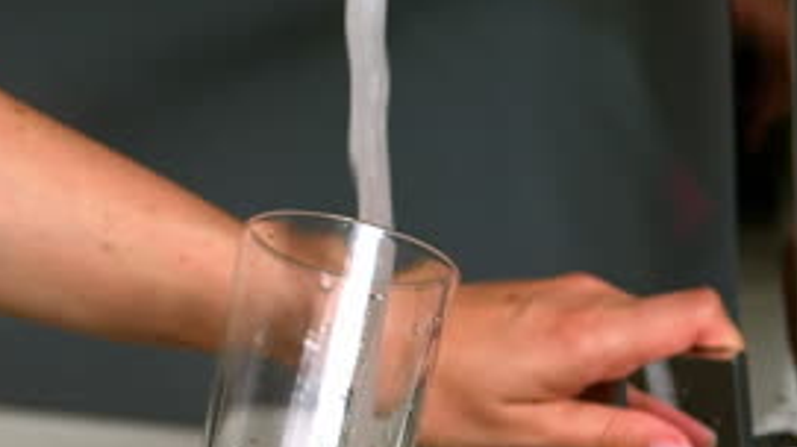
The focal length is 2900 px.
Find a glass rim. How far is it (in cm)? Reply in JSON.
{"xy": [357, 224], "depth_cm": 92.6}
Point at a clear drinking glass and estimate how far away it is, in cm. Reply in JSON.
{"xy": [319, 366], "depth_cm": 92.8}
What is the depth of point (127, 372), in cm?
137.5
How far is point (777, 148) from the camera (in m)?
1.097
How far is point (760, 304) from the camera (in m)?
1.119
